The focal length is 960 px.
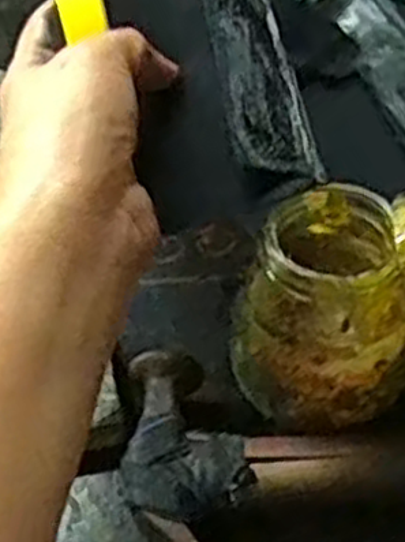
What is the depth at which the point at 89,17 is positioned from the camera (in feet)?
1.241

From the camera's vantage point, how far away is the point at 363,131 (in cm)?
50.2

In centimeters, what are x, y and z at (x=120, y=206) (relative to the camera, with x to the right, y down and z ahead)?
(-2.7, -2.1, 31.3)

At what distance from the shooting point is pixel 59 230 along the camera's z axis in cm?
29.2

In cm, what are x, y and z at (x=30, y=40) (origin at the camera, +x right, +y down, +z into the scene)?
(-6.5, -8.7, 37.0)

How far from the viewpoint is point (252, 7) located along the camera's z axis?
38.8 cm

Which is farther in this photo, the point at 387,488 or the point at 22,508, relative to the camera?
the point at 387,488

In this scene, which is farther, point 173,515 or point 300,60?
point 300,60

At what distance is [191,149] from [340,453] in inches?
4.98

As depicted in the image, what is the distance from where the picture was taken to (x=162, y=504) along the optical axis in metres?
0.338

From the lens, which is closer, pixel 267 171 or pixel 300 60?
pixel 267 171

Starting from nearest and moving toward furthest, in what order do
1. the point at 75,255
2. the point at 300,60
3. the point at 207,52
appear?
the point at 75,255 < the point at 207,52 < the point at 300,60

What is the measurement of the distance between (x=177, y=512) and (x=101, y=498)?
4.6 centimetres

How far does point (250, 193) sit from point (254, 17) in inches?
3.04

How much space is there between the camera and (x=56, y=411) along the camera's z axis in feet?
0.930

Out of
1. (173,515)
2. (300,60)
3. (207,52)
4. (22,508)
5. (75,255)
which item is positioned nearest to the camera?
(22,508)

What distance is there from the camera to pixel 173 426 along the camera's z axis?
363 millimetres

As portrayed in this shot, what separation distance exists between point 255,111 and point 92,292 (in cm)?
10.6

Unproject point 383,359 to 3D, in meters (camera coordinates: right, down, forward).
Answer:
(0.067, 0.033, 0.352)

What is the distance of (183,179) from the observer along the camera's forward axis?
0.366 m

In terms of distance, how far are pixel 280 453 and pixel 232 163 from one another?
0.108 m

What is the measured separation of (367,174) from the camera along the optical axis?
0.496 meters
